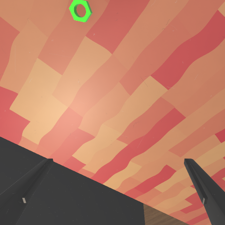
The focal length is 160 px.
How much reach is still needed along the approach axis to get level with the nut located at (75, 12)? approx. 3.8 inches
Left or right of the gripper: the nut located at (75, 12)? left
